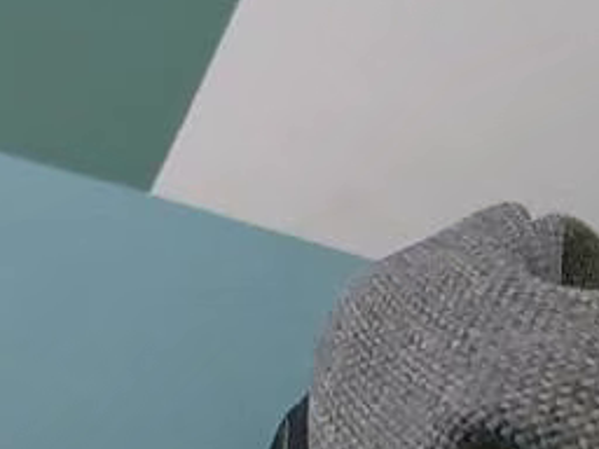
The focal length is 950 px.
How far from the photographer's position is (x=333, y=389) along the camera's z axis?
0.258 ft

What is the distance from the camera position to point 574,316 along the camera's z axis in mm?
70

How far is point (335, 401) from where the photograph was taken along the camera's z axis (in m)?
0.078

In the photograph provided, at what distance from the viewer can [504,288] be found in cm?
7.5

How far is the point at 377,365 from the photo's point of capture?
0.076m

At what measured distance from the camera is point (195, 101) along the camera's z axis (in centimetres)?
128.3

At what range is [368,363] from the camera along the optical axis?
3.02 inches
